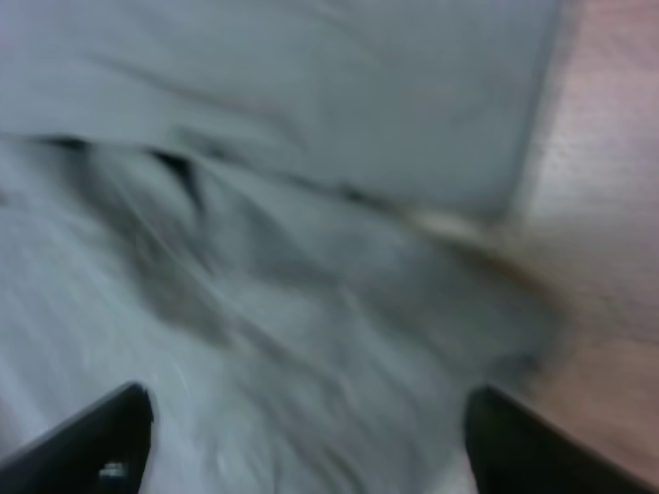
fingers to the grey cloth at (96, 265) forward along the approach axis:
11 centimetres
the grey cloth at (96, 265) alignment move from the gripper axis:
10 centimetres to the left, 2 centimetres down
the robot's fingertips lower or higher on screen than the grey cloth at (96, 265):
lower
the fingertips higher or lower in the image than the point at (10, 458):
higher
